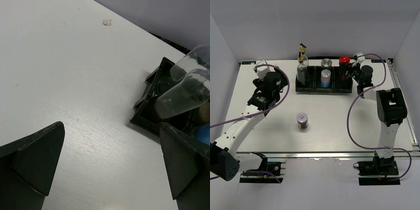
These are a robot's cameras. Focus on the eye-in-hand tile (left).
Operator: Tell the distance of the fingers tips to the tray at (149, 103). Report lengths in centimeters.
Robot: 24.7 centimeters
